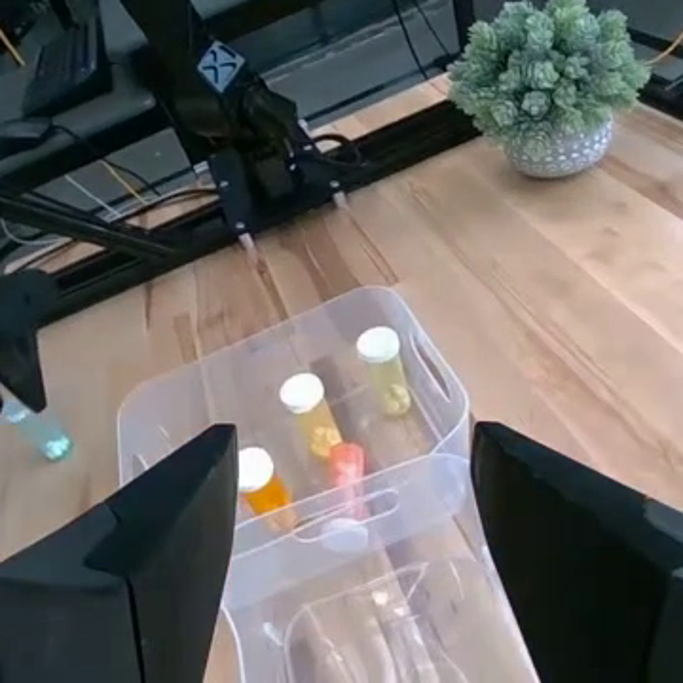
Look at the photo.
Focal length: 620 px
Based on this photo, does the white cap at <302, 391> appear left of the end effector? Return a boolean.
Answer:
true
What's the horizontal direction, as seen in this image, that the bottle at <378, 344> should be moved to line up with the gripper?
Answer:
left
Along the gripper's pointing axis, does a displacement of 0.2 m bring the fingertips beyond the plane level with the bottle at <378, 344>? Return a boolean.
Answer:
false
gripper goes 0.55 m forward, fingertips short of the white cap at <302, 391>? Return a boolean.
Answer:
false
